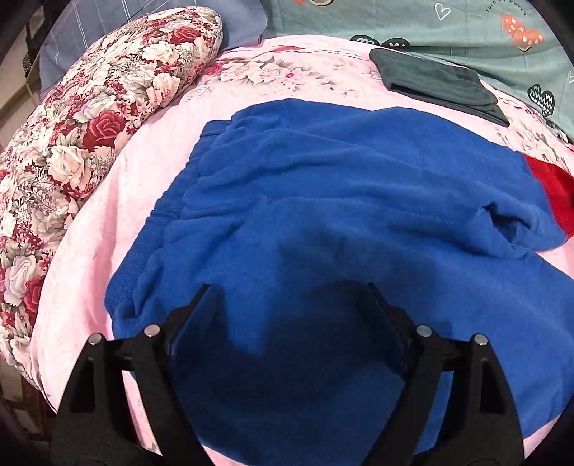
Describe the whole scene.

A large blue piece of clothing with a red section at the right is spread over a pink floral sheet. A folded dark grey cloth lies behind it, with floral fabric on the left and a pale green fabric with heart designs at the back. Black gripper fingers reach in from the bottom edge.

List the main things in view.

Blue garment, folded dark grey cloth, floral fabrics, black gripper fingers

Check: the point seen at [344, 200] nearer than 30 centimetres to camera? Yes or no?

yes

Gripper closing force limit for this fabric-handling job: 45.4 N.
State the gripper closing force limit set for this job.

The gripper closing force limit is 45.4 N.

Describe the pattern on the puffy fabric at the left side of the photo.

It has a dense floral pattern of red and cream flowers.

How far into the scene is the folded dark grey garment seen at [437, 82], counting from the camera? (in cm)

24.7 centimetres from the camera.

